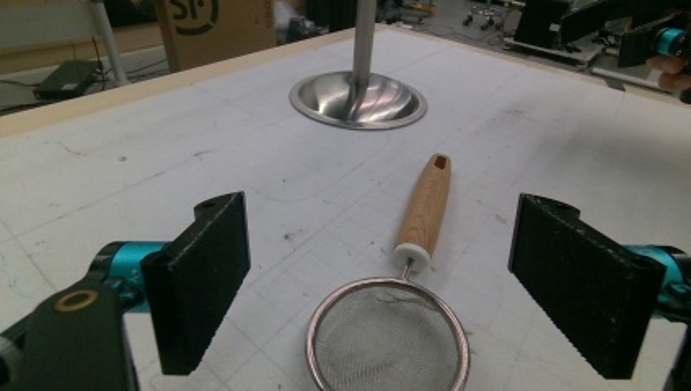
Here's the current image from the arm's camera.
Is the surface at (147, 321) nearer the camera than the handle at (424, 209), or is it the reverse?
surface at (147, 321)
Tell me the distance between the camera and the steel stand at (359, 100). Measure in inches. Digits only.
14.5
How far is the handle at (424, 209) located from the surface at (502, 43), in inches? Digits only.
134.5
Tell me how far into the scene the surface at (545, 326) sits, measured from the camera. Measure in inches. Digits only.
7.2
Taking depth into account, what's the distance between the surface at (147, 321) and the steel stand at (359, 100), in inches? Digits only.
11.0
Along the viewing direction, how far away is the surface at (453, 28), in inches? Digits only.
127.5
